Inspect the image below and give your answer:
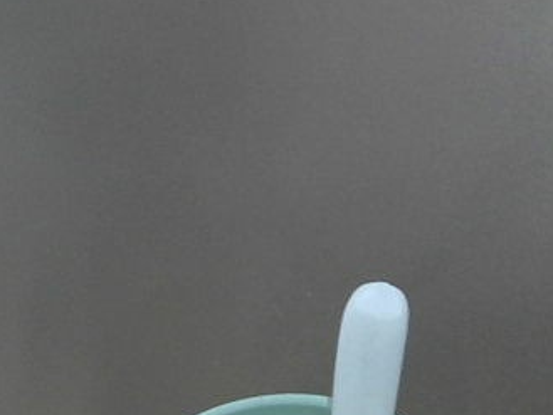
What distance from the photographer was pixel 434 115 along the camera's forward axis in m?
0.286

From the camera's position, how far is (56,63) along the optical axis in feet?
1.074

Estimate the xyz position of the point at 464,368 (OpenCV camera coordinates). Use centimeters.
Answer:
(6.3, 5.4, 25.7)

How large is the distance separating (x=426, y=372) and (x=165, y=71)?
0.155 meters

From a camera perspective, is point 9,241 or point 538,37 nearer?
point 538,37

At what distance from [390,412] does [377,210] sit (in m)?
0.094

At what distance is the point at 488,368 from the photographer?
0.839ft

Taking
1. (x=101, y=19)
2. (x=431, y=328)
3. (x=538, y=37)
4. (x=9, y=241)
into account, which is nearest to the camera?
(x=431, y=328)

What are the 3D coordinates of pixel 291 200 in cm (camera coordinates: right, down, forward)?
(0.6, -0.2, 28.8)

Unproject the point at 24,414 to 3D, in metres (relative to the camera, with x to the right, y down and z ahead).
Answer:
(-0.095, 0.078, 0.286)

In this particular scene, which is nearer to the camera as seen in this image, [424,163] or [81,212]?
[424,163]

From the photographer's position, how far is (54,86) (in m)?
0.324

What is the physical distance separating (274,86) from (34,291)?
0.122 m

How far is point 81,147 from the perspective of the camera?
313 millimetres

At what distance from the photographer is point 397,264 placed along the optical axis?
0.893ft

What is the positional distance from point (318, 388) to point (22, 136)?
0.160 meters

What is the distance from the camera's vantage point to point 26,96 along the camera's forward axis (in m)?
0.326

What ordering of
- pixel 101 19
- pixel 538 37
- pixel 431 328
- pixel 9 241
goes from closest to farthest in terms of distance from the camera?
pixel 431 328 → pixel 538 37 → pixel 9 241 → pixel 101 19

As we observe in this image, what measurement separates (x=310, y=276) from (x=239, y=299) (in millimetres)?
27

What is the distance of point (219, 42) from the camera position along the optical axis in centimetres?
31.3

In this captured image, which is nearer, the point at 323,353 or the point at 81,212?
the point at 323,353

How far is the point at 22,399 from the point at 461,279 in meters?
0.168

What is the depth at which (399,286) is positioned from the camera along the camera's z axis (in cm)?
27.0
